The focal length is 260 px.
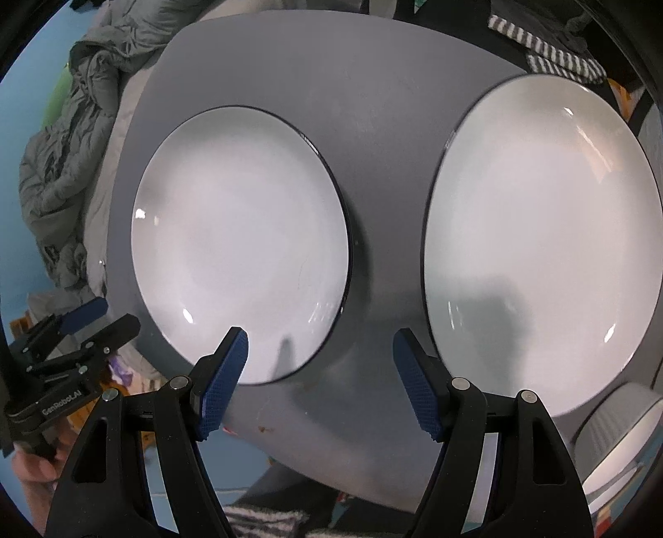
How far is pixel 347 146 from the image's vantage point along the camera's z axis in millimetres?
131

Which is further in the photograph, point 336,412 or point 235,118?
point 336,412

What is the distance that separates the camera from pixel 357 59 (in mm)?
116

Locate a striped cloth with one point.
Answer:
(542,53)

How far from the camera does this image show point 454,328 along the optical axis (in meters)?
0.099

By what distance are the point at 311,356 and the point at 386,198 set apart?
0.092 meters

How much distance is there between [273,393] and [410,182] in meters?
0.176

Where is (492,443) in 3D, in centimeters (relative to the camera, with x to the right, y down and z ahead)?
(13.7, 13.9, 13.6)

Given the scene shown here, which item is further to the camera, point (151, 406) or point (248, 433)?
point (248, 433)

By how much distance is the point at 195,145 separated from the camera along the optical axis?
0.434 ft

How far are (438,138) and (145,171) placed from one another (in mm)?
188

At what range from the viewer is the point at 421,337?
14.0cm

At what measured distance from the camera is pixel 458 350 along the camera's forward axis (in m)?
0.098

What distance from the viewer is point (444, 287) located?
97 millimetres

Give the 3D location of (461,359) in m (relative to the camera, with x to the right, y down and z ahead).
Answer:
(0.062, 0.039, 0.097)

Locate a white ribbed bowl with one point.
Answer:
(621, 434)

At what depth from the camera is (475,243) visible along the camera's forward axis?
0.101 m

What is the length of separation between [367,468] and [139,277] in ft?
0.804

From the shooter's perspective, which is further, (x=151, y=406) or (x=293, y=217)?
(x=293, y=217)

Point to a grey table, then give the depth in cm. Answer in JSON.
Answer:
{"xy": [373, 123], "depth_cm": 12.4}
